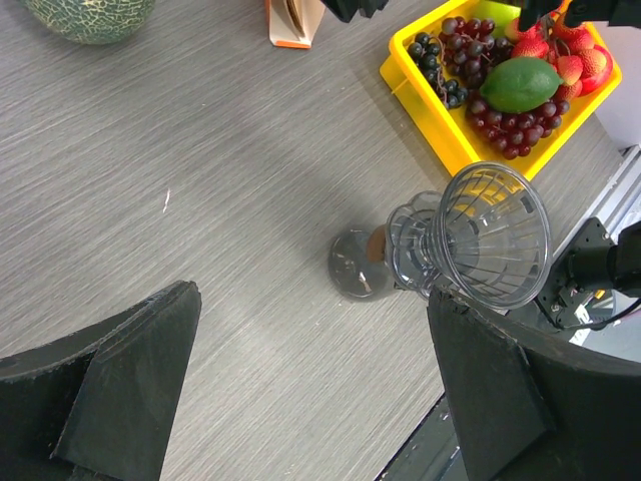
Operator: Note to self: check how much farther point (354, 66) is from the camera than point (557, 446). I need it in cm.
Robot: 43.1 cm
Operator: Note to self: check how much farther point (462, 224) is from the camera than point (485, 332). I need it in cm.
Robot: 22.8 cm
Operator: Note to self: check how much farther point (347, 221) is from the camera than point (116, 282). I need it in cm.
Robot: 10.1 cm
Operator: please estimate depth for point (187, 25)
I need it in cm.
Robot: 42.5 cm
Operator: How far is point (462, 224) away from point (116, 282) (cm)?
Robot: 31.4 cm
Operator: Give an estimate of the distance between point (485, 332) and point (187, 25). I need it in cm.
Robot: 45.7 cm
